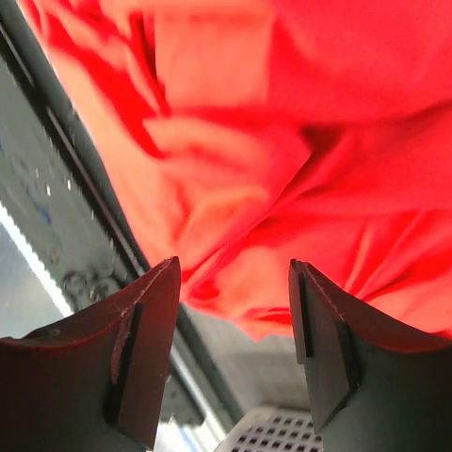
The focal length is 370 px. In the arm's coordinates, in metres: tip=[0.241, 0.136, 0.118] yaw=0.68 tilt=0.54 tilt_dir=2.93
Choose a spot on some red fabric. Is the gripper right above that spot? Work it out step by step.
Red fabric: at (268, 132)
Where the gripper would land: (273, 214)
Error right in the picture ~ 0.001 m
Error up in the picture ~ 0.048 m
Picture right, in the arm's axes = (cos(yaw), sin(yaw)) = (cos(0.68), sin(0.68)) = (0.778, 0.629)
Picture up, in the arm's axes = (-sin(yaw), cos(yaw)) = (-0.629, 0.778)
Move = error right * picture right + error up * picture up = 0.001 * (0.778, 0.629) + 0.048 * (-0.629, 0.778) = (-0.029, 0.038) m
Goal = tip + move = (0.241, 0.136) + (-0.029, 0.038) = (0.212, 0.174) m
Distance to move = sqrt((-0.029)**2 + 0.038**2) = 0.048 m
Lined up (within 0.02 m)? 0.048 >= 0.02, so no
